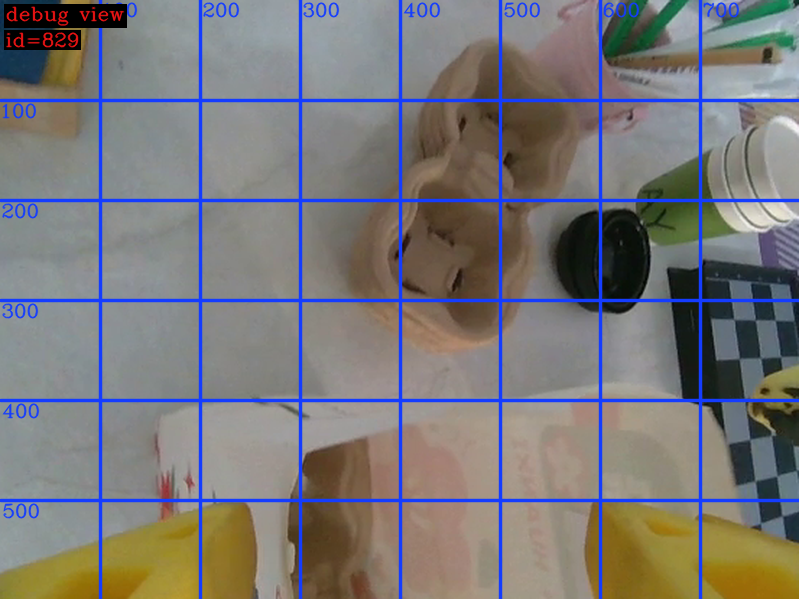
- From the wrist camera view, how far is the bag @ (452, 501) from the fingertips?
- 17.5 cm.
